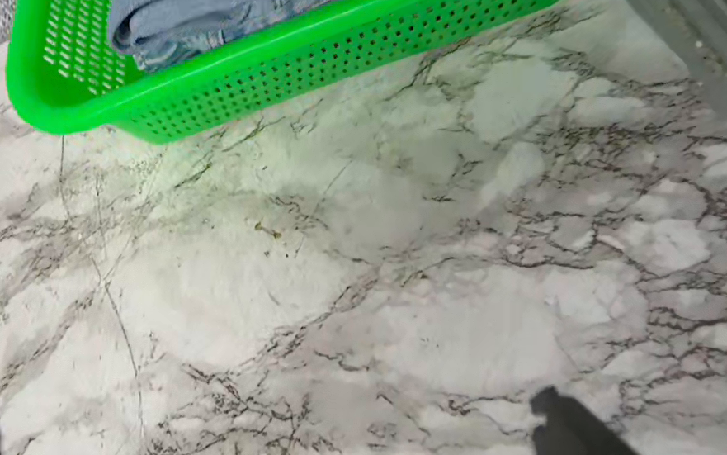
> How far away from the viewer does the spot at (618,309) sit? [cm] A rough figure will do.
28 centimeters
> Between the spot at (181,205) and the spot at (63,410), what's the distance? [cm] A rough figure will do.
13 centimeters
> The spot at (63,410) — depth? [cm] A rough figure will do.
33 centimeters
